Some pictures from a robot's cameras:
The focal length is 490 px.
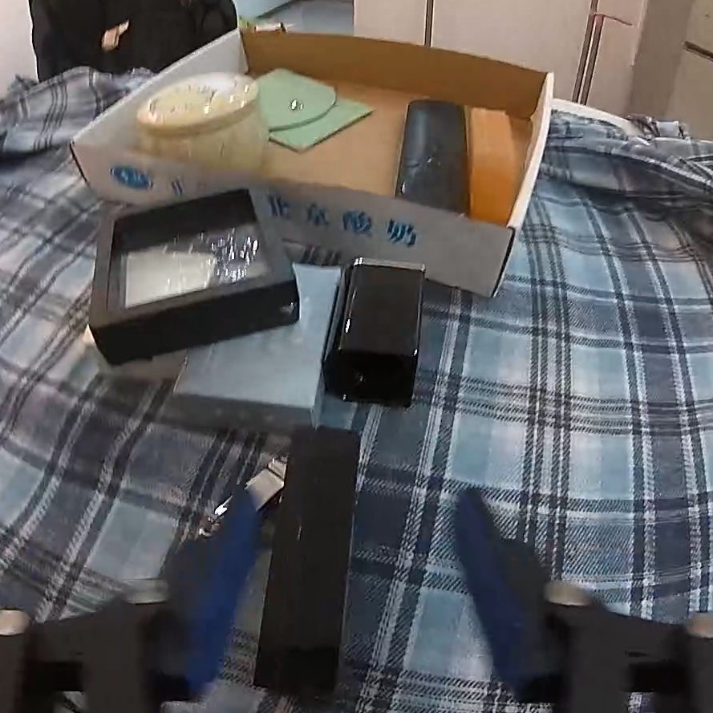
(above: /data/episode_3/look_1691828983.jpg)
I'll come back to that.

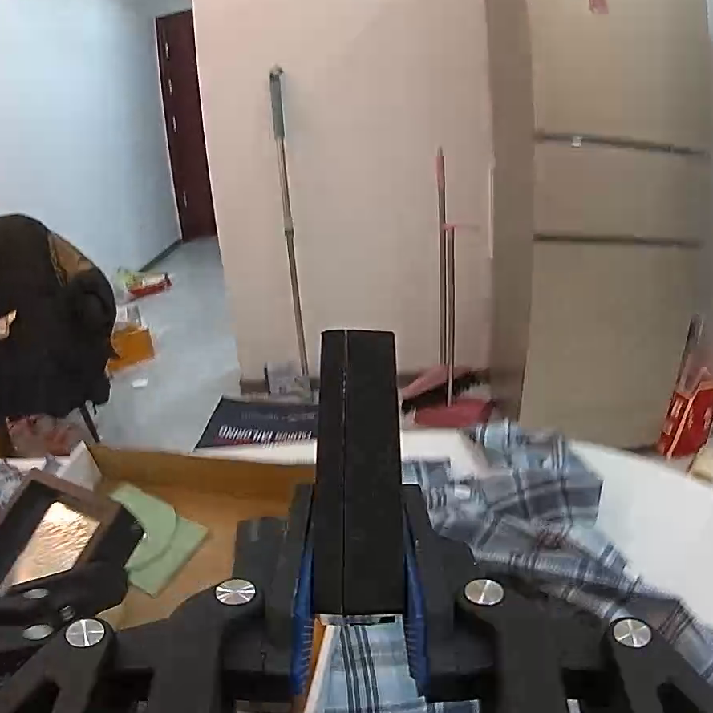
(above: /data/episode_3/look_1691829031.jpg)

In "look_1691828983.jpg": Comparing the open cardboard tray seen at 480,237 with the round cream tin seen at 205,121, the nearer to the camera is the open cardboard tray.
